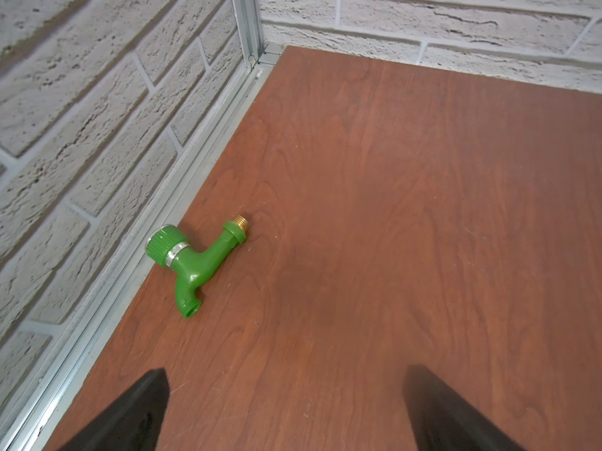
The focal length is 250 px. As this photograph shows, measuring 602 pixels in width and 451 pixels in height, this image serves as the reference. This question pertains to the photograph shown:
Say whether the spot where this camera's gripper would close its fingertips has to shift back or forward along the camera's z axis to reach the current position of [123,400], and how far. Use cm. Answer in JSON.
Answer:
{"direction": "back", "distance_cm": 2.5}

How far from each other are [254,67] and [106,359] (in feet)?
1.49

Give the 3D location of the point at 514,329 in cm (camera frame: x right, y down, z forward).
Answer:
(19.2, 8.8, 23.7)

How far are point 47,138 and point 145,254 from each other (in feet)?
0.46

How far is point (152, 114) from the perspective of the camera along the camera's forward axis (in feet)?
1.04

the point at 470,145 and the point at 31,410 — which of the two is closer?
the point at 31,410

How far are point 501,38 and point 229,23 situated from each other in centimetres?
40.8

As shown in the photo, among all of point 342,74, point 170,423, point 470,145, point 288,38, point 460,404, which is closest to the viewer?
point 460,404

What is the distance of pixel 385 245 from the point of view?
10.85 inches

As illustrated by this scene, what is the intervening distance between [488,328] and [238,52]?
0.52 metres

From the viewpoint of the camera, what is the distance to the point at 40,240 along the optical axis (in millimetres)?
233

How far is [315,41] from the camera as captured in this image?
45.4 centimetres

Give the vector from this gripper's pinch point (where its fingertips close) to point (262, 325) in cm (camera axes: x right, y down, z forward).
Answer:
(-3.3, 3.8, 14.7)

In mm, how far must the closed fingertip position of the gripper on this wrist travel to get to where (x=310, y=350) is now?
148

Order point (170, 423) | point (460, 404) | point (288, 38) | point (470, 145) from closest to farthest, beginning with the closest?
point (460, 404) < point (170, 423) < point (470, 145) < point (288, 38)

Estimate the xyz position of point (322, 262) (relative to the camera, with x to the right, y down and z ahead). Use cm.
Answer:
(2.2, 3.7, 26.8)

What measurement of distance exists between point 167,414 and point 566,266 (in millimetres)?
398

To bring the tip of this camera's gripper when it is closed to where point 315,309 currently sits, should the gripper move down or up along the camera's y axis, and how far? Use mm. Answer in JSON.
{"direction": "down", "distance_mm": 25}

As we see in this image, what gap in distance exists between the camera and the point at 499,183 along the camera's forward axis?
1.015 ft

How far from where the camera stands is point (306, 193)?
0.31m

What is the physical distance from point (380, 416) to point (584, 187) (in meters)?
0.33

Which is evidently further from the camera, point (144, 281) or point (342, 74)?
point (342, 74)

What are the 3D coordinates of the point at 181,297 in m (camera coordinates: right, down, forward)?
(-0.115, 0.065, 0.237)

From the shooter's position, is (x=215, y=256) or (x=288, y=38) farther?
(x=288, y=38)

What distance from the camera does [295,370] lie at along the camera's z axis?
22.4 cm

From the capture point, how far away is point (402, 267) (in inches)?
10.40

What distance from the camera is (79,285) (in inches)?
11.15
